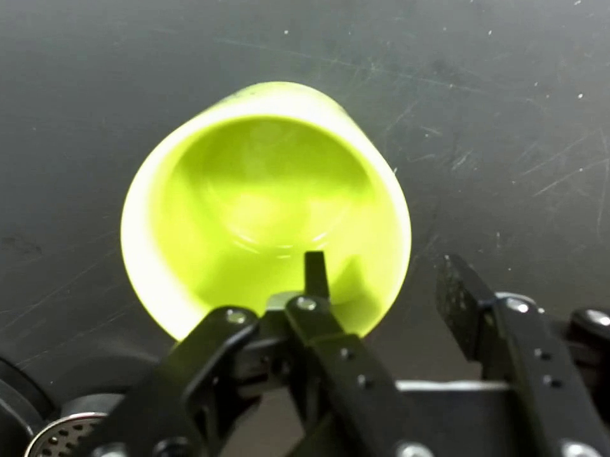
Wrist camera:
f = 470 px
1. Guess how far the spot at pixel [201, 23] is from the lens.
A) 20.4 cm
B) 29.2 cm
A)
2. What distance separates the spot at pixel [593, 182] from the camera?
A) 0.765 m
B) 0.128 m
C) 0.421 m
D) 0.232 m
D)
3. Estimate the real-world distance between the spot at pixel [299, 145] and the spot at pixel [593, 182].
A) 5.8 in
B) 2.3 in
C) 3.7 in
A)
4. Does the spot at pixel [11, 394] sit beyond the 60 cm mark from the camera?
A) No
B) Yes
A)
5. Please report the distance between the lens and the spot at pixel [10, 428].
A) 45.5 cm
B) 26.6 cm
B)
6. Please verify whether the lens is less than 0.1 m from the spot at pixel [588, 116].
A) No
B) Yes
A)
